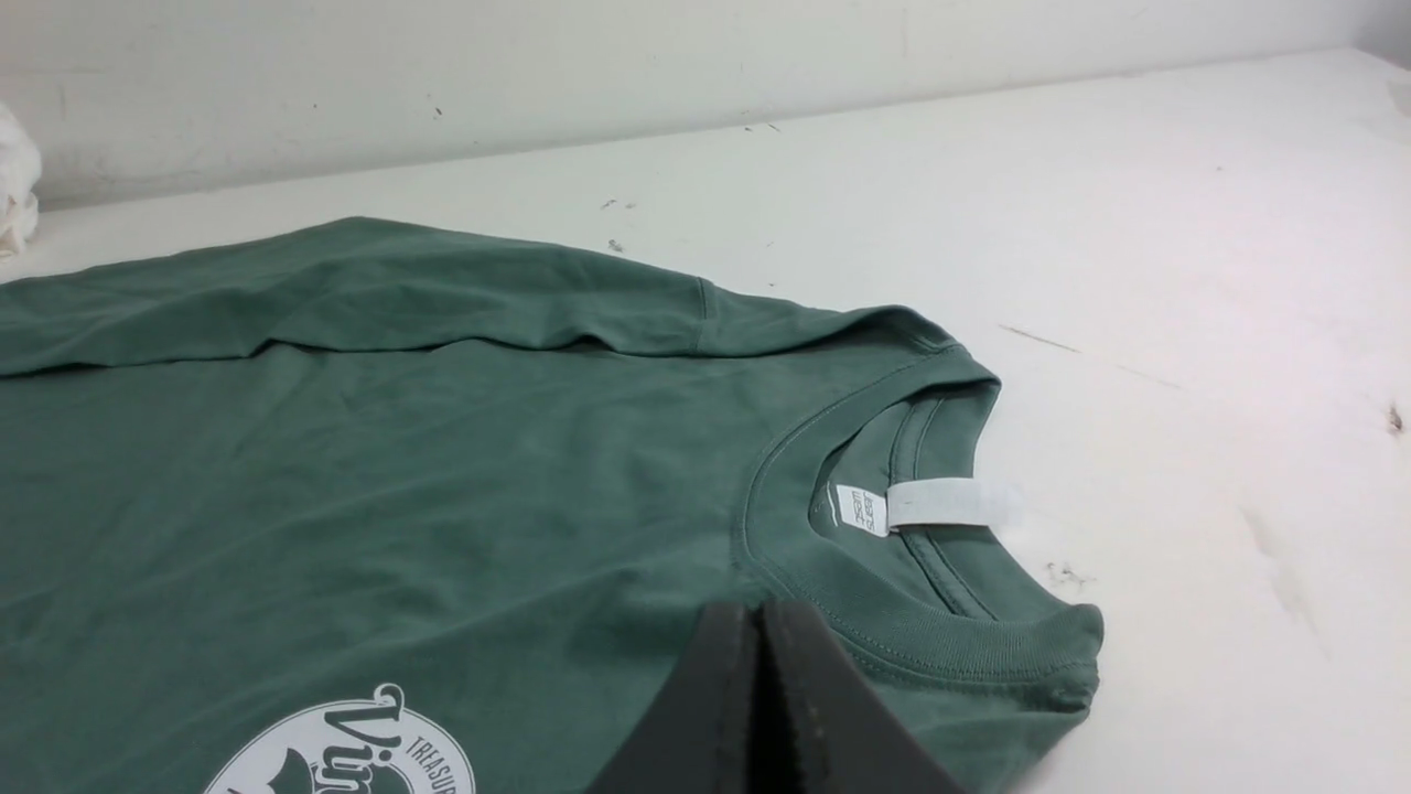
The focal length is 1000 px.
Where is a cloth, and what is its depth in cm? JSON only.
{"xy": [22, 169], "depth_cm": 67.6}
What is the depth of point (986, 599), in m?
0.318
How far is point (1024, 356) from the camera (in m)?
0.437
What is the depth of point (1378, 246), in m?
0.482
